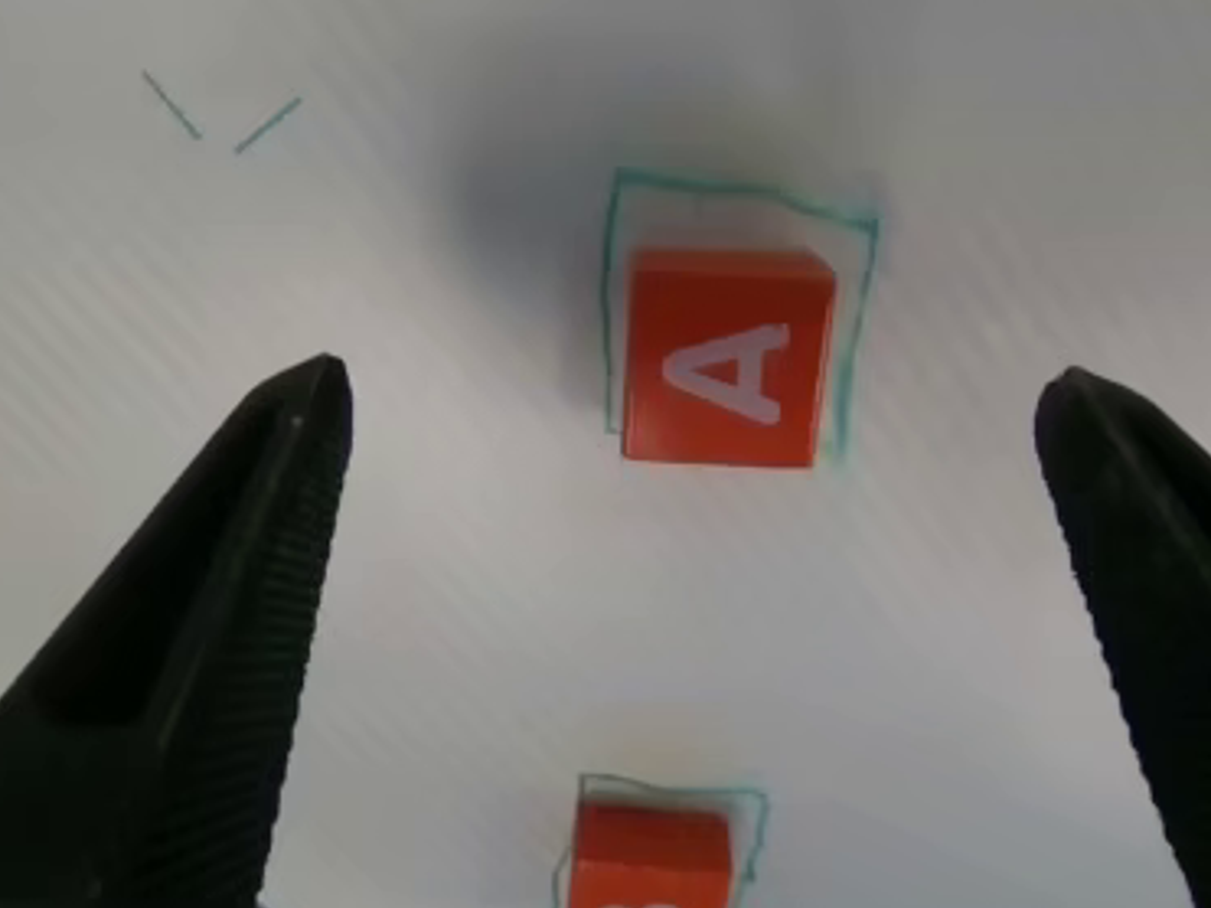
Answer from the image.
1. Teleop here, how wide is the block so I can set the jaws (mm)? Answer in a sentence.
I'd estimate 29 millimetres.
